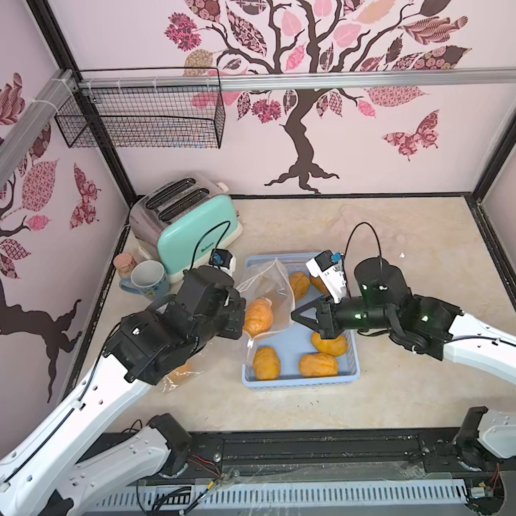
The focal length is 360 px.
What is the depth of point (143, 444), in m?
0.605
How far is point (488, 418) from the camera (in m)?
0.648
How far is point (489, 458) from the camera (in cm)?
64.9
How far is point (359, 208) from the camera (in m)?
1.201
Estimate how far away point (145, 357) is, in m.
0.439
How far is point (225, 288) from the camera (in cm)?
51.0
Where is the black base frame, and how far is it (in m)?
(505, 486), 0.720 m
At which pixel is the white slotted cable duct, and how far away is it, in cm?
(140, 495), 71.6 cm
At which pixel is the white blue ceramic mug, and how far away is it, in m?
(147, 275), 0.944 m
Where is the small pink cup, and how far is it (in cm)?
(125, 262), 93.3 cm
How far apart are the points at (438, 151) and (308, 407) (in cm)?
85.6
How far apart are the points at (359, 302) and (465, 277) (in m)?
0.566
